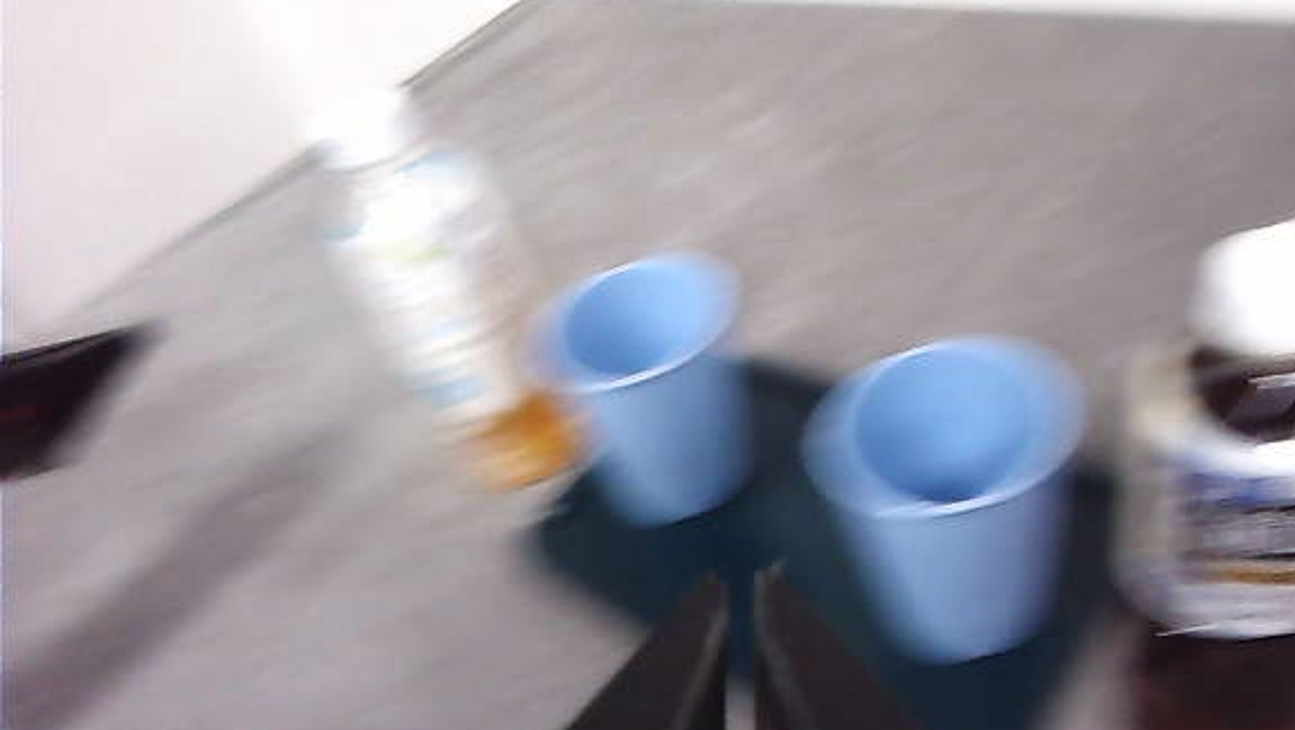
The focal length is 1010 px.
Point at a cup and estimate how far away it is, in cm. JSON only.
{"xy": [939, 448], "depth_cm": 41.3}
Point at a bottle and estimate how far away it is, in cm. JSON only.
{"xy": [420, 234], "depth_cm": 45.6}
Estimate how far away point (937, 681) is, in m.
0.403
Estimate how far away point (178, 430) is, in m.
0.650
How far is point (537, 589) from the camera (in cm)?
48.7
